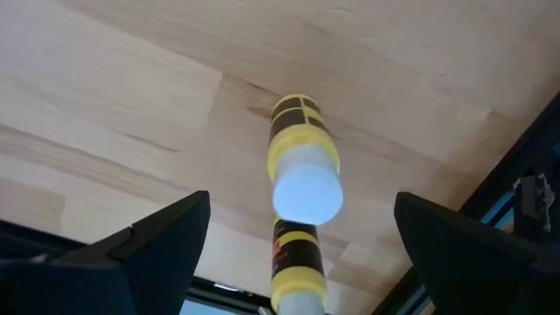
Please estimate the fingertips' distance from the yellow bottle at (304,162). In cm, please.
1.6 centimeters

